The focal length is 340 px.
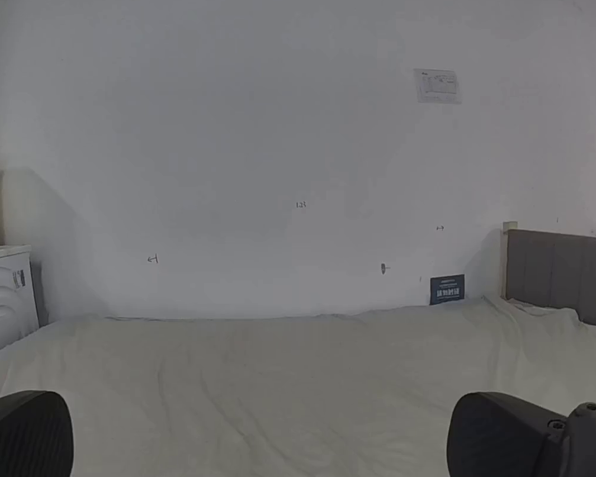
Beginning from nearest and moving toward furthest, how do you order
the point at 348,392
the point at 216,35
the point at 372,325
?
the point at 348,392, the point at 372,325, the point at 216,35

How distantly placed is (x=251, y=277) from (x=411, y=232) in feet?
2.306

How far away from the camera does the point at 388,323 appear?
46.60 inches

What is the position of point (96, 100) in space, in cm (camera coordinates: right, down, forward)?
(-92.8, -65.0, 129.6)

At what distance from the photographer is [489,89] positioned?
4.508 ft

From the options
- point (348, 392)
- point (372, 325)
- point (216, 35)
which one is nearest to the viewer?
point (348, 392)

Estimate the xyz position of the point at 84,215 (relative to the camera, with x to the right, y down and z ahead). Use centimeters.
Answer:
(-97.0, -10.1, 132.9)

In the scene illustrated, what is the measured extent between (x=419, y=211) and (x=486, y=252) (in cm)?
39.6

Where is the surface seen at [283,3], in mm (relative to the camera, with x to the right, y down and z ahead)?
(-38, -1079, 1307)

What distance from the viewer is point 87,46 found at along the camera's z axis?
1269 millimetres

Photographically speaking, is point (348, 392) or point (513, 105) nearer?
point (348, 392)

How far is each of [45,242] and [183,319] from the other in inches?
31.80

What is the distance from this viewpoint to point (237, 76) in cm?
132.3

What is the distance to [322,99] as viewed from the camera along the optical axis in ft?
4.420

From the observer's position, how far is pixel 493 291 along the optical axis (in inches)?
56.49

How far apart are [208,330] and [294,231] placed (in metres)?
0.522

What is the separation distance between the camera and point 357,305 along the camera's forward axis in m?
1.405

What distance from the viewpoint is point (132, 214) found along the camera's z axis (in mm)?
1341

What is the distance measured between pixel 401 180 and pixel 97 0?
5.840 ft

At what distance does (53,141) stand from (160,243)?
77.5 cm

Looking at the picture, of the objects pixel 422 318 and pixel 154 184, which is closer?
pixel 422 318

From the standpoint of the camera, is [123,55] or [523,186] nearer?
[123,55]

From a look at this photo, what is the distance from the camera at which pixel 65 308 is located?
4.425 feet
